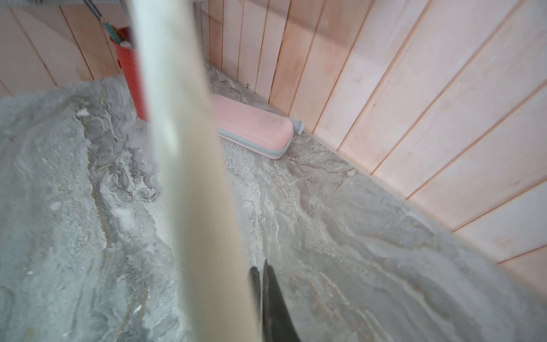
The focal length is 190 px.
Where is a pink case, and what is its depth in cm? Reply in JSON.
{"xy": [249, 126], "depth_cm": 31.7}
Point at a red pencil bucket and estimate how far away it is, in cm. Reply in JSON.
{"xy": [128, 58], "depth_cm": 26.5}
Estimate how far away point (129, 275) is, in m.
0.20
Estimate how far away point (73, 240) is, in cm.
20.7
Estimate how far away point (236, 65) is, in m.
0.50
